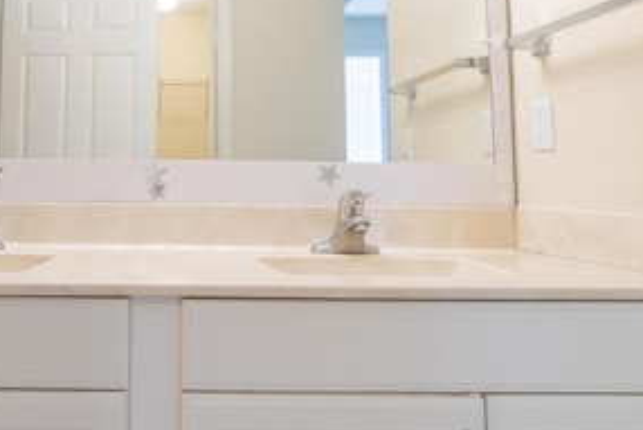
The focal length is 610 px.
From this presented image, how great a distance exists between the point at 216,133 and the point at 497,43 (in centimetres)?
66

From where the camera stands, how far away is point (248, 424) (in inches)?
35.7

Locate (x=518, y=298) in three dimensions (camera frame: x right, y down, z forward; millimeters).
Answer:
(260, 108, 994)

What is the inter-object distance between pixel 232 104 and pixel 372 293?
64 cm

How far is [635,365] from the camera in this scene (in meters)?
1.03

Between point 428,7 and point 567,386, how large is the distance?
0.86 meters

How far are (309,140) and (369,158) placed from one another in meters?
0.14

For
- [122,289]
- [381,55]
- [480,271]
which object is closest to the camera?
[122,289]

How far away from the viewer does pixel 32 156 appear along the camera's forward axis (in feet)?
4.18

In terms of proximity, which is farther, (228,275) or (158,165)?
(158,165)

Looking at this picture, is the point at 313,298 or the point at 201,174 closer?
the point at 313,298

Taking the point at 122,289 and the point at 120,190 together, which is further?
the point at 120,190

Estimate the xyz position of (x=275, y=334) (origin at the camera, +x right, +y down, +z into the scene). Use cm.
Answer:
(-7, 17, 92)

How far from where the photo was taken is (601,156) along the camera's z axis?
123 cm

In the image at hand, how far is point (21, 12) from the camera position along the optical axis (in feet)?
4.12

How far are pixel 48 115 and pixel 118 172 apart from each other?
0.69 feet

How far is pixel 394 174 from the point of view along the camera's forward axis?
4.80 ft

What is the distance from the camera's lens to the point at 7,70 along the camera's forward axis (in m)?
1.26

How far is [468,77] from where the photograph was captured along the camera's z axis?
1.49 meters

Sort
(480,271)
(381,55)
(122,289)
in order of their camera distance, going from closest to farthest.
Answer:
1. (122,289)
2. (480,271)
3. (381,55)

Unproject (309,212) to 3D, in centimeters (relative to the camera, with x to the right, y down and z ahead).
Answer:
(-4, -1, 141)

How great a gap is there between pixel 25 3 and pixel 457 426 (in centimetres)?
118

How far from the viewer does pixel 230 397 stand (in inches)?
35.5
